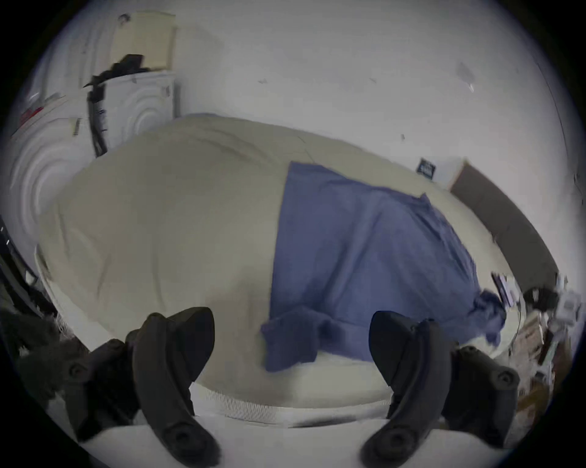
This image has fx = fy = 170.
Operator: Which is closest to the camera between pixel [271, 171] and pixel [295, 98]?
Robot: Pixel [271, 171] is closer to the camera.
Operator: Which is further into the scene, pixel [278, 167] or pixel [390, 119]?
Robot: That would be pixel [390, 119].
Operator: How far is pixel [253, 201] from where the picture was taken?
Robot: Approximately 29.5 centimetres.
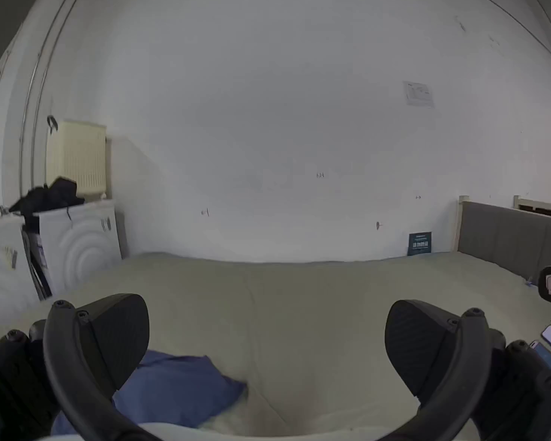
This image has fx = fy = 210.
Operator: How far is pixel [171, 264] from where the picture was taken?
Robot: Approximately 93.5 centimetres.
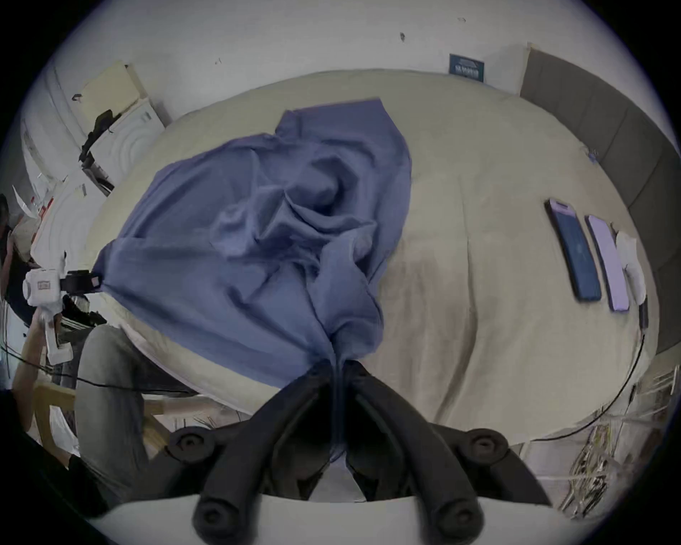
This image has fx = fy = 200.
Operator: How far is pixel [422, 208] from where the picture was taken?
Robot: Approximately 19.7 centimetres.
